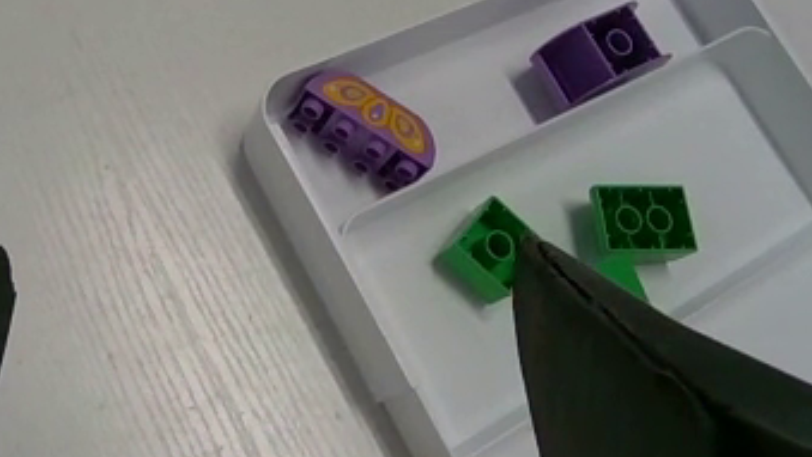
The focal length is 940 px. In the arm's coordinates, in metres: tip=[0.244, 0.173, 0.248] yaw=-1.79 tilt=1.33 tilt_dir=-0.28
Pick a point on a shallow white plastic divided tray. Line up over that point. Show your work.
Shallow white plastic divided tray: at (803, 276)
Spot straight below the gripper: (116, 451)
Offset right in the image ≈ 0.327 m
Offset up in the image ≈ 0.096 m
Image right, in the arm's axes = (cos(yaw), sin(yaw)) = (cos(-1.79), sin(-1.79)) = (-0.217, -0.976)
Image up, in the arm's axes = (-sin(yaw), cos(yaw)) = (0.976, -0.217)
Move = offset right × image right + offset up × image up = 0.327 × (-0.217, -0.976) + 0.096 × (0.976, -0.217) = (0.023, -0.340) m
Target = tip + move = (0.244, 0.173) + (0.023, -0.340) = (0.267, -0.167) m
Distance to move = √(0.023² + (-0.340)²) = 0.341 m
Lined up already (within 0.02 m)? 0.341 ≥ 0.02, so no
